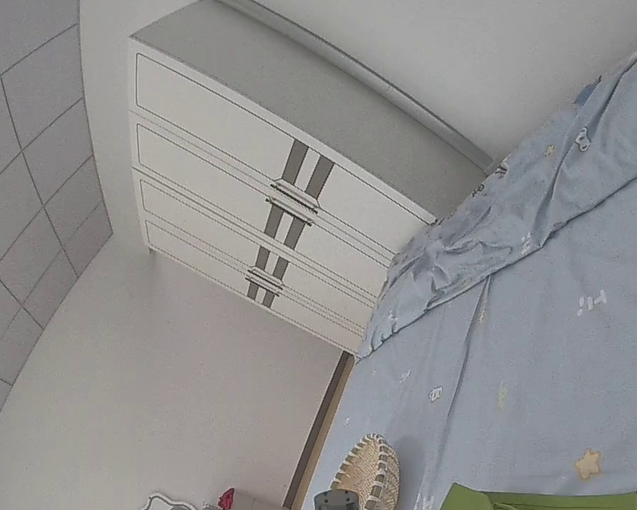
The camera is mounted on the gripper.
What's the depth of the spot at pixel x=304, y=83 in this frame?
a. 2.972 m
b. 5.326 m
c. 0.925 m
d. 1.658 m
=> d. 1.658 m
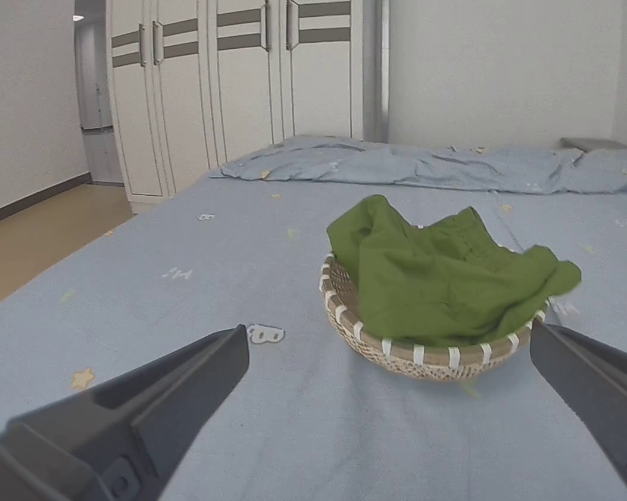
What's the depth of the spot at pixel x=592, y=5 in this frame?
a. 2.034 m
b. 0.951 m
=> b. 0.951 m
